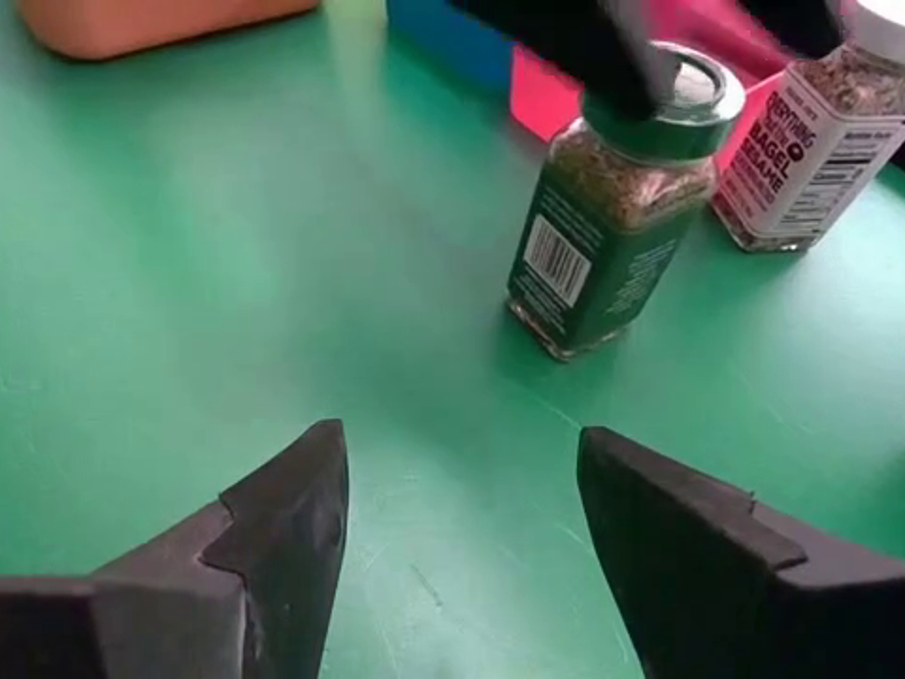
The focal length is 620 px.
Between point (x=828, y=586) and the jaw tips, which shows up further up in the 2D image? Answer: the jaw tips
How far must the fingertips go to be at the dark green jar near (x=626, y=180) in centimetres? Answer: 11.2
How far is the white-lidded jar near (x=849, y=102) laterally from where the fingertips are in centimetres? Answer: 15.5 to the right
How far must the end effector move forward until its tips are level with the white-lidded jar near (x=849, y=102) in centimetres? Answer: 15.5
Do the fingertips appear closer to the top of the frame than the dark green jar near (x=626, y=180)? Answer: no
